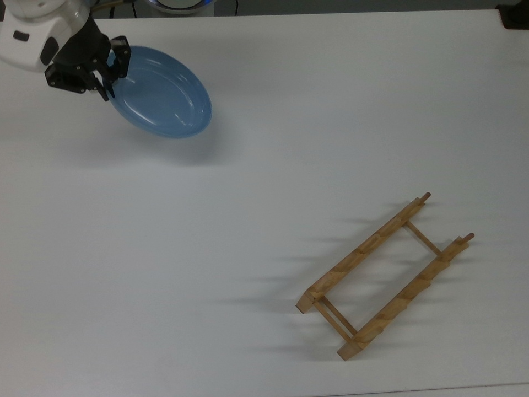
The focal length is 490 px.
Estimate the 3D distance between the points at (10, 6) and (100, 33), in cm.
12.9
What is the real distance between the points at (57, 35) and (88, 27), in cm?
5.8
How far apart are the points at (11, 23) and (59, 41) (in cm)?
5.8
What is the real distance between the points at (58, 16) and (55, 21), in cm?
0.7
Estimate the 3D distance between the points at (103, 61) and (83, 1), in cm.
11.8
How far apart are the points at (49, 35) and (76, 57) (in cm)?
7.3
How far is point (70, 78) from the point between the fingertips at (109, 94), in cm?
7.8
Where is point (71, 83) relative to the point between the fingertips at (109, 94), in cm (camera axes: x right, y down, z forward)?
-4.0, -0.1, -6.9
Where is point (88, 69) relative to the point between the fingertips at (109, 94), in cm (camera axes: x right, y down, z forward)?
-1.1, -1.8, -8.0
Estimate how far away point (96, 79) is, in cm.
75.3
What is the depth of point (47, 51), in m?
0.579
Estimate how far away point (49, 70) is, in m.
0.704
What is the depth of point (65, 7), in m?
0.569
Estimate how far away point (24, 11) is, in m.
0.556
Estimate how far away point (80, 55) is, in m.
0.645
